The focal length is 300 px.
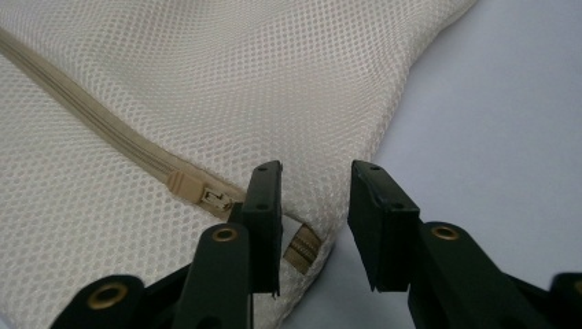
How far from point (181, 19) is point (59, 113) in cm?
10.4

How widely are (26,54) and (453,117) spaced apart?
0.275m

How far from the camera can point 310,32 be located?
197 mm

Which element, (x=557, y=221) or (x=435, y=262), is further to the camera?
(x=557, y=221)

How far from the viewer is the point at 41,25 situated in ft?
0.657

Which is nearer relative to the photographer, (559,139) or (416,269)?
(416,269)

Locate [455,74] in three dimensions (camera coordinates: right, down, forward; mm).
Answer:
(110, -60, 199)

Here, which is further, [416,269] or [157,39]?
[157,39]

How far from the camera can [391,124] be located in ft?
0.568

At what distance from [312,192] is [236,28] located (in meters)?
0.148

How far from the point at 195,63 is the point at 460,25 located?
0.666ft

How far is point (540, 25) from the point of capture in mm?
235

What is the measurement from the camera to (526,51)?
0.708 ft

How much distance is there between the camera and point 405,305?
0.403 ft

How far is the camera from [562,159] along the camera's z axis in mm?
163

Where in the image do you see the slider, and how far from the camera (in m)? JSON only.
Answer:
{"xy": [199, 191], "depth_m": 0.128}

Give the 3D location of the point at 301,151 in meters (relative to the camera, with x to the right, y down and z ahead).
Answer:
(0.005, -0.006, 0.151)

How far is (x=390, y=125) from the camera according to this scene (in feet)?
0.567
